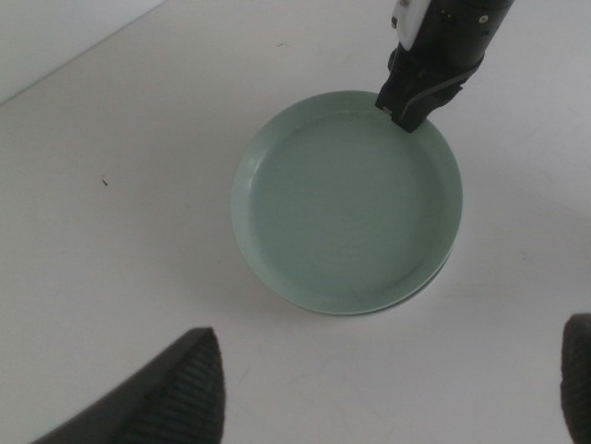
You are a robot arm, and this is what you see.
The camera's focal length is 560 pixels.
How far forward along the tool axis does the green bowl at x=346, y=202 sit relative to the gripper's fingertips? [cm]

32.6 cm

The gripper needs to line up with the green bowl at x=346, y=202; what side-to-side move does that take? [cm]

left: 2.9 cm

